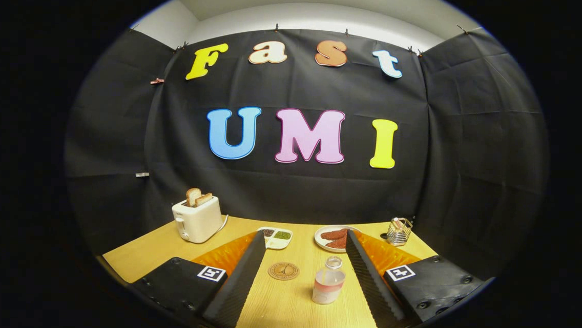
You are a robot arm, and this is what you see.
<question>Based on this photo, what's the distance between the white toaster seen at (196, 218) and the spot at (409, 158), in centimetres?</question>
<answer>Estimated: 114.4cm.</answer>
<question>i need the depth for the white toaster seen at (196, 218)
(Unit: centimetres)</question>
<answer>The camera is 51.2cm from the white toaster seen at (196, 218).</answer>
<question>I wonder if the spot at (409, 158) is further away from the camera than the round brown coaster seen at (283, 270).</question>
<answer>Yes.</answer>
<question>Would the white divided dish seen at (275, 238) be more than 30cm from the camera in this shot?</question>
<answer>Yes.</answer>
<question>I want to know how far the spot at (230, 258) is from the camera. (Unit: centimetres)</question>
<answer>Approximately 9.2cm.</answer>
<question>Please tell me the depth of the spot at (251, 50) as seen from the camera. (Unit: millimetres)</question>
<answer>About 841mm from the camera.</answer>
